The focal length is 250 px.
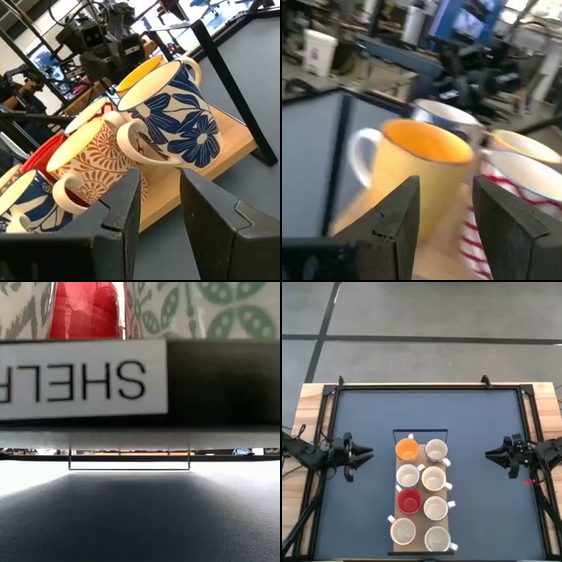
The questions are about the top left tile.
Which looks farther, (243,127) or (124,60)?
(124,60)

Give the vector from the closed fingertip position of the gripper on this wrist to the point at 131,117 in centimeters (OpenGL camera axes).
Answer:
(-2.0, 4.2, -14.3)

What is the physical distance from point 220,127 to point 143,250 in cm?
17.9

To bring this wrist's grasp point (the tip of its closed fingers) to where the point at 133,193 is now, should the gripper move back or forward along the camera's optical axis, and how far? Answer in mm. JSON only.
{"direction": "back", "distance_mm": 29}

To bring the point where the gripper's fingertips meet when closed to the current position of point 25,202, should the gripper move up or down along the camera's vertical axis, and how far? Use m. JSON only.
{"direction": "down", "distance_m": 0.047}

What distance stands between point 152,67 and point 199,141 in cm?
14.0

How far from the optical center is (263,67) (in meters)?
0.449

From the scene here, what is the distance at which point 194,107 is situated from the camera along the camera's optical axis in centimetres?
25.1

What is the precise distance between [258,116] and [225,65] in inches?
6.28

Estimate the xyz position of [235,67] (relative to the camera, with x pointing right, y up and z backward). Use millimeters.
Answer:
(197, 149, -515)

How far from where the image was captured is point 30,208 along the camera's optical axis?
0.269 metres

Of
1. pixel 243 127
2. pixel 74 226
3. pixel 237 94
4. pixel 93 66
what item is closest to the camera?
pixel 74 226

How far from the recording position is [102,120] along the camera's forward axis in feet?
0.971

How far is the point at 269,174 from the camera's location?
274mm

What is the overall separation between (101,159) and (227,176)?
154 millimetres

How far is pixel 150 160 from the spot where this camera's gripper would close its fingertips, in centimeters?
13.9

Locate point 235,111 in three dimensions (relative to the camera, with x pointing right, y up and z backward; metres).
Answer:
(0.151, 0.045, -0.400)

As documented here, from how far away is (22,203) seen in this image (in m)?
0.266

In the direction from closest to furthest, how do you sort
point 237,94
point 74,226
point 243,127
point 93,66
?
point 74,226 → point 237,94 → point 243,127 → point 93,66

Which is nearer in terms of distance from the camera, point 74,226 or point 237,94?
point 74,226

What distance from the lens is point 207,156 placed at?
27.5 centimetres

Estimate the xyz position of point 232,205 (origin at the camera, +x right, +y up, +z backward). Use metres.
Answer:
(0.026, -0.019, -0.072)

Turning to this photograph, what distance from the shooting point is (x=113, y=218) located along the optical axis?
0.064 m

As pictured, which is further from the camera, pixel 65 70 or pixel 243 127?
pixel 65 70

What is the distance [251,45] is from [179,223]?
441 mm

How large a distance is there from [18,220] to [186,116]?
0.197 meters

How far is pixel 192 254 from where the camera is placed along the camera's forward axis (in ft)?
0.848
